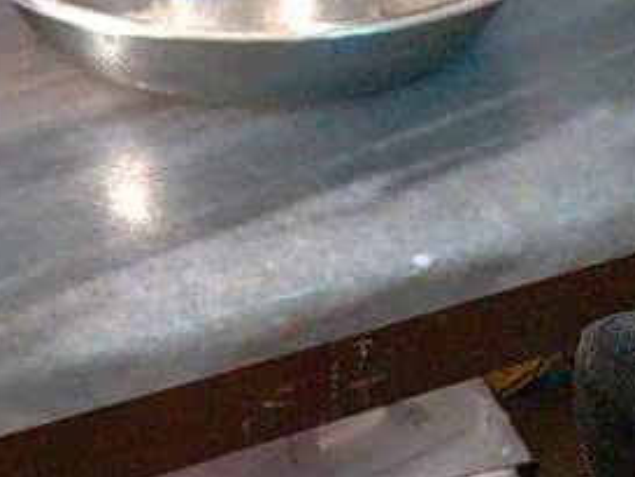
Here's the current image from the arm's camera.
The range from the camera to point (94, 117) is 9 in.
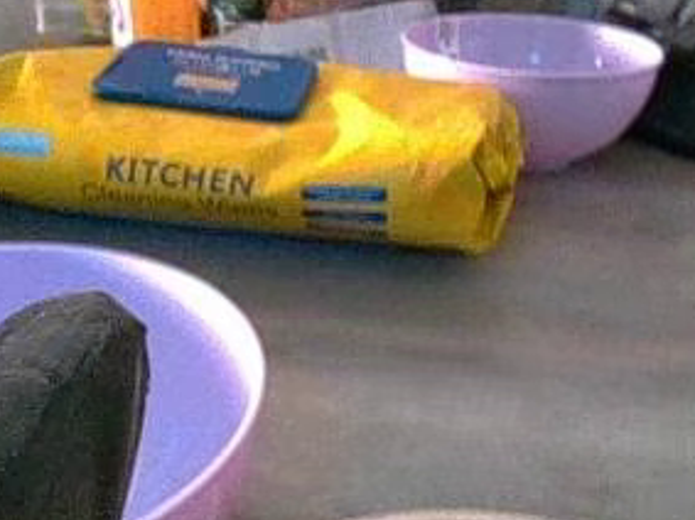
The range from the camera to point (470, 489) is 12 in.
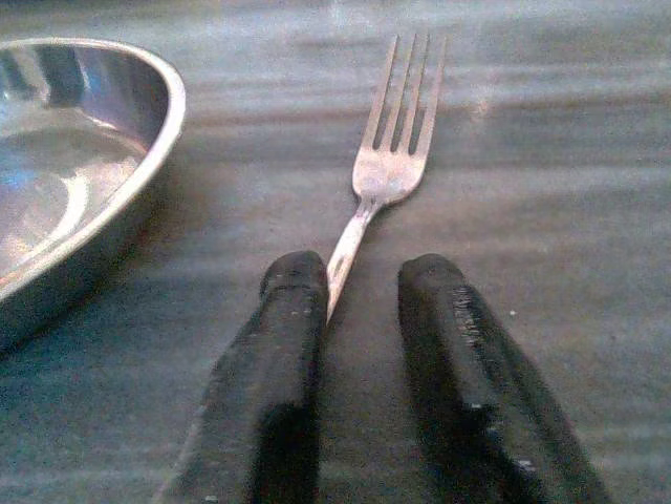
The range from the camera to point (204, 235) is 5 in.
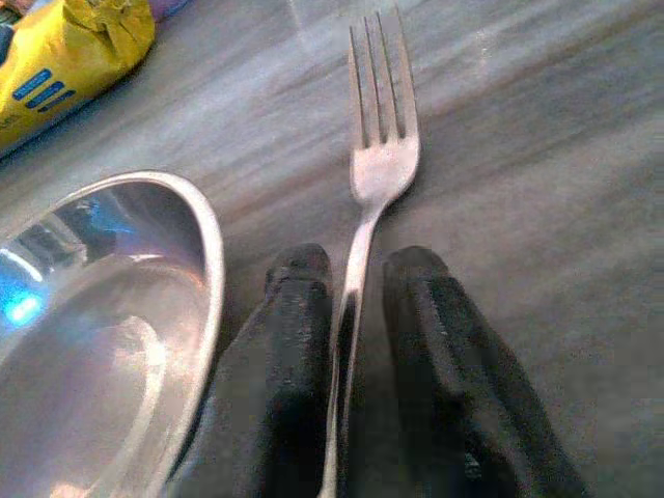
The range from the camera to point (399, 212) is 5 in.
